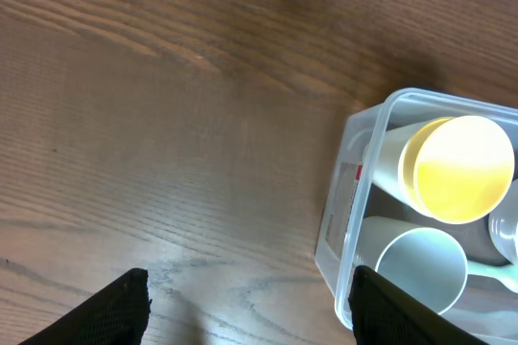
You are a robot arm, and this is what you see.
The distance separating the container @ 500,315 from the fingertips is 41.4 centimetres.
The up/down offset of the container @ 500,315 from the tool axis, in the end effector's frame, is 23.1 centimetres down.
